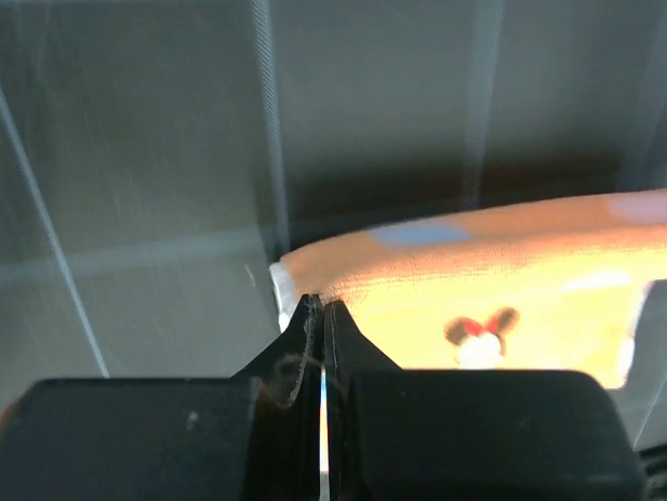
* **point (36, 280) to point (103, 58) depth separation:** 3.1 centimeters
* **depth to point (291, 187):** 20.9 centimeters
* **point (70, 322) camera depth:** 21.1 centimeters
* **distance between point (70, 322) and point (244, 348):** 9.0 centimeters
